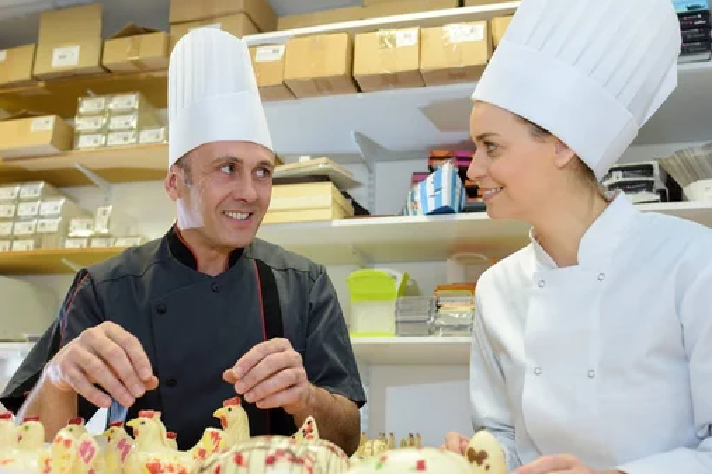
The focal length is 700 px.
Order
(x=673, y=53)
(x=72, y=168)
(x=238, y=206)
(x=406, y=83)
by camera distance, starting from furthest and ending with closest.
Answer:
(x=72, y=168) > (x=406, y=83) > (x=238, y=206) > (x=673, y=53)

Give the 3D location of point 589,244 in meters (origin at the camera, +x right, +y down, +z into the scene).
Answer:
(0.37, 0.01, 1.11)

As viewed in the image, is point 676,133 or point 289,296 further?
point 676,133

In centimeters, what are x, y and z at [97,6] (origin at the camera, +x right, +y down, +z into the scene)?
(-117, -105, 320)

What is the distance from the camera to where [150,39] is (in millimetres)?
2985

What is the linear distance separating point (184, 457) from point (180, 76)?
109cm

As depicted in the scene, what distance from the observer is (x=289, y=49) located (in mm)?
2574

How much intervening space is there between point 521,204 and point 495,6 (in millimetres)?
1465

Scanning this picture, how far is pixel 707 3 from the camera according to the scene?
2.20m

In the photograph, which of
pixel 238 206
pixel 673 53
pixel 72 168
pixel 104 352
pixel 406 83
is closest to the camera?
pixel 104 352

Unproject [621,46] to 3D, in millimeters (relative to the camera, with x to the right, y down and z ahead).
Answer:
(437, -313, 1158)

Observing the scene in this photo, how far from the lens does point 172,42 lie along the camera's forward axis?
9.78ft

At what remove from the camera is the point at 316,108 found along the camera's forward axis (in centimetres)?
260

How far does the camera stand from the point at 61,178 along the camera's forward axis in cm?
340

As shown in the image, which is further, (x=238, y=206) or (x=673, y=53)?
(x=238, y=206)

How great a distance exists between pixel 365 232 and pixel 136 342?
1.53m

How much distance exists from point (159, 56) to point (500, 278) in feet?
7.09

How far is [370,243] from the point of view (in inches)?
104

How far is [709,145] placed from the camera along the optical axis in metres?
2.16

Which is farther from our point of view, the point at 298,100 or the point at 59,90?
the point at 59,90

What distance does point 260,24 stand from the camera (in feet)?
10.0

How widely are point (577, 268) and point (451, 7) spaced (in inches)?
68.4

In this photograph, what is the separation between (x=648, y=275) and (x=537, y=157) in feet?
0.84
